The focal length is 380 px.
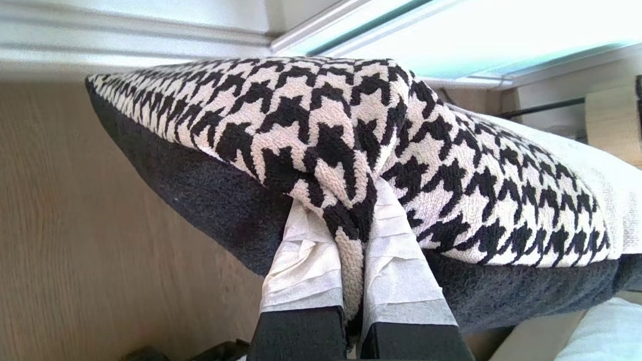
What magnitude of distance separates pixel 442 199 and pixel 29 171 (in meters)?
0.727

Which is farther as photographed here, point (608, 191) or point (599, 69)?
point (599, 69)

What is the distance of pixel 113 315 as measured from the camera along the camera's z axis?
0.683 metres

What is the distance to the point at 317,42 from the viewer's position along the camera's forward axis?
81.5cm

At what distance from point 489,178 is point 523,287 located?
0.209ft

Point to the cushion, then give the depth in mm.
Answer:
(310,109), 127 mm

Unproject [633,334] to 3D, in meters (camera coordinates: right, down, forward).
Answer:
(1.166, 0.578, 1.449)

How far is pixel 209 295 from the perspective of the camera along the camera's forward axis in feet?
2.722

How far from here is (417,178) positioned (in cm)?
13.6

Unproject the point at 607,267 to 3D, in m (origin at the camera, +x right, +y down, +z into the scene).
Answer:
(0.154, 0.047, 0.209)

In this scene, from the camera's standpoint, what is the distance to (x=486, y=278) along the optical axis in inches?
6.31

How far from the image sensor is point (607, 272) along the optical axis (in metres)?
0.212

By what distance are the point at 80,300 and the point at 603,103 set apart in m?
1.837

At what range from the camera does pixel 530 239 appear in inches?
6.39

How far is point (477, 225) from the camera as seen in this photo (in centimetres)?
14.3

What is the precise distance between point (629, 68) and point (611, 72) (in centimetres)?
5.8

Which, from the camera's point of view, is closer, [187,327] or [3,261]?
[3,261]

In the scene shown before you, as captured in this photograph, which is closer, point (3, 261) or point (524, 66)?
point (3, 261)
